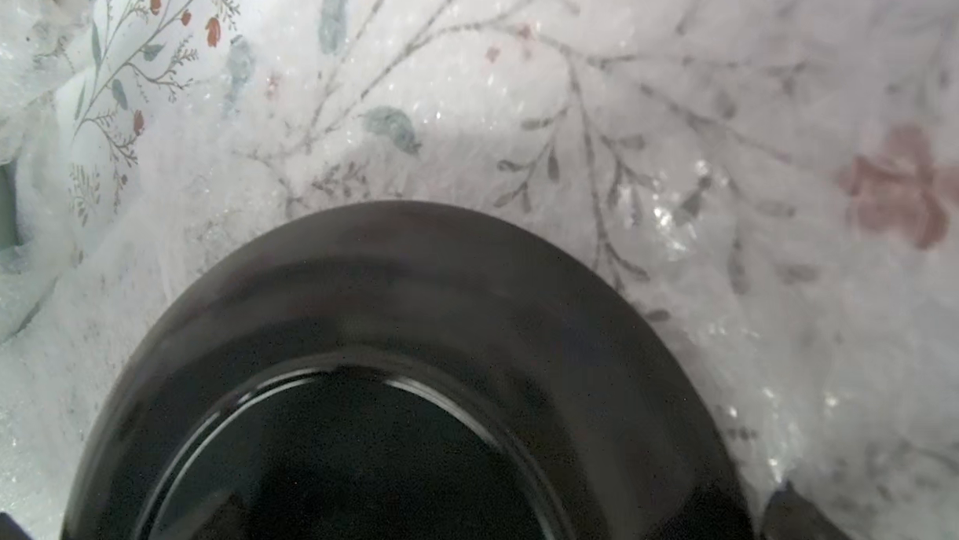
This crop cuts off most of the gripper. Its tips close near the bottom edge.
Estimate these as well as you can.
Prompt: Vertically, in the tool's frame, how far is it from the tool tip's line to the bubble wrap at pixel x=829, y=39? Tell me briefly.
Response: Approximately 7 cm up.

Prompt: Compute the distance along the gripper's forward axis from the finger tips to the bubble wrap at pixel x=829, y=39. Tell me briefly.
Response: 3 cm or so.

Prompt: right of the claw: the bubble wrap at pixel x=829, y=39?
Response: yes

